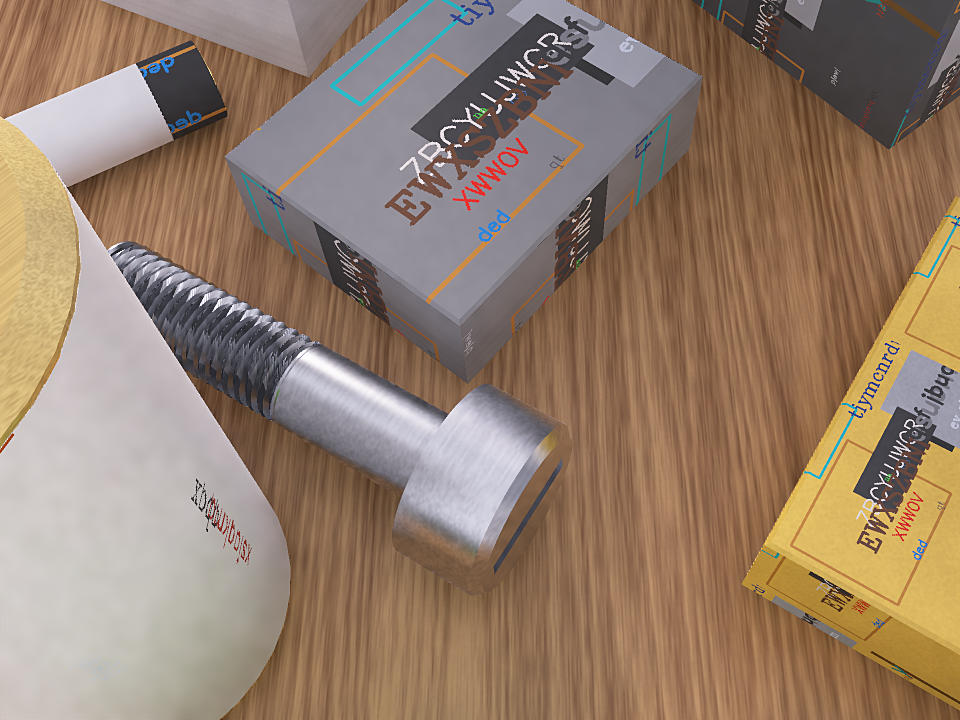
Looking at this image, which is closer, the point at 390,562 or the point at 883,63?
the point at 390,562

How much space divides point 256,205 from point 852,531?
15.2cm

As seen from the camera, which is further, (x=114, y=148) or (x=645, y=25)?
(x=645, y=25)

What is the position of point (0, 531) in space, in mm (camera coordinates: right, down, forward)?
(-53, 19, 115)

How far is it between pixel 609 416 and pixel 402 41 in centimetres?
10.4

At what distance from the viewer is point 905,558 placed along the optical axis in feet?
0.620

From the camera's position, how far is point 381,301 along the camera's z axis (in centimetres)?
23.9

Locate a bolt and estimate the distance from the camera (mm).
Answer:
(372, 424), 206 mm

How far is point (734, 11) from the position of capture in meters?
0.281

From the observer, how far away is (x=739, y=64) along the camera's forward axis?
0.282 meters

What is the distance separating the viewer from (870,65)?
253 mm

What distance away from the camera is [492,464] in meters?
0.190

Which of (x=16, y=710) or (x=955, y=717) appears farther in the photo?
(x=955, y=717)

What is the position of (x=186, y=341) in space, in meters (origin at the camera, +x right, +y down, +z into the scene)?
(-0.062, -0.004, 0.221)

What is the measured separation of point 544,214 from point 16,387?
0.139 metres

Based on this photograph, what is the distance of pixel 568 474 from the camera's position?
0.229 m

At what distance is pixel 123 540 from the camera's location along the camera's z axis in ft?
0.453

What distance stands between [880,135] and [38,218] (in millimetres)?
214
